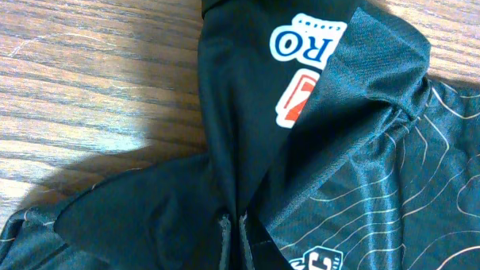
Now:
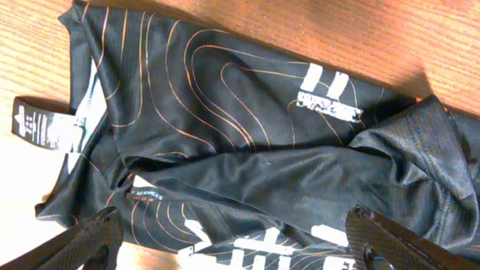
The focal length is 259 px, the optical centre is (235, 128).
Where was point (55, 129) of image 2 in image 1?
out of view
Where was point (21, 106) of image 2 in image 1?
out of view
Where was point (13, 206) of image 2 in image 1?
out of view
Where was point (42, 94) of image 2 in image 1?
out of view
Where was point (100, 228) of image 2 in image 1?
on the gripper
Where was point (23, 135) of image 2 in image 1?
out of view
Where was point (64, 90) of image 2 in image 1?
out of view
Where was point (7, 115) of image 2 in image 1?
out of view
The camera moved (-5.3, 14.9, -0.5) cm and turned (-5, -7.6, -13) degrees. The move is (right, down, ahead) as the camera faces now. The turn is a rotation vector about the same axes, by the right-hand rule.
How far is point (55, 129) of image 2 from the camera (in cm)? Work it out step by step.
Same point in image 1: out of view, so can't triangulate
Estimated depth ≈ 19.8 cm
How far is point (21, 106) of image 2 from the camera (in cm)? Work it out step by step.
Same point in image 1: out of view, so can't triangulate
Estimated depth ≈ 19.2 cm
